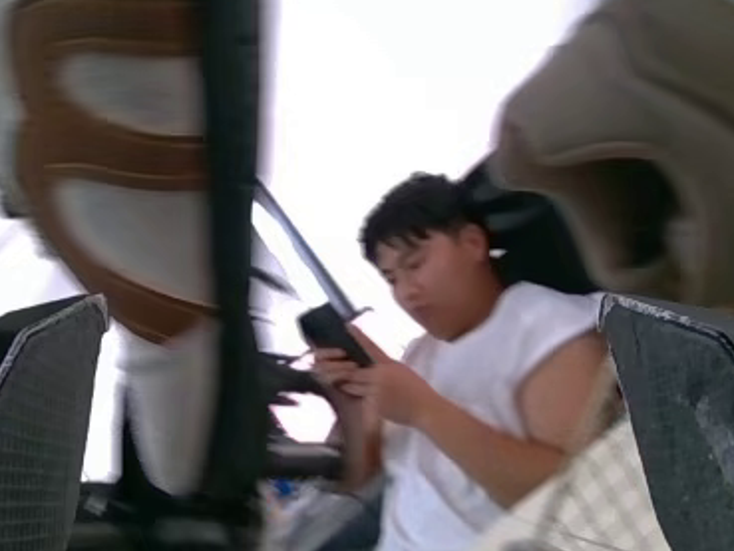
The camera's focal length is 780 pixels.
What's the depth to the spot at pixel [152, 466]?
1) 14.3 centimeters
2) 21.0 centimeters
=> 2
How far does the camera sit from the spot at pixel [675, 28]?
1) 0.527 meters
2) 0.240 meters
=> 2
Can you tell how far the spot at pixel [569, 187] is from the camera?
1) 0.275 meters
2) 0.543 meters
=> 1
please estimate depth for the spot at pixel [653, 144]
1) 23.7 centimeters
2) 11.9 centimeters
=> 1
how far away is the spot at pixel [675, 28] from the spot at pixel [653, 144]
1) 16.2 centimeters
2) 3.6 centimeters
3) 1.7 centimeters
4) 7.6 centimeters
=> 2
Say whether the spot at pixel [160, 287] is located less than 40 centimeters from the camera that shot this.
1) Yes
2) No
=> 1
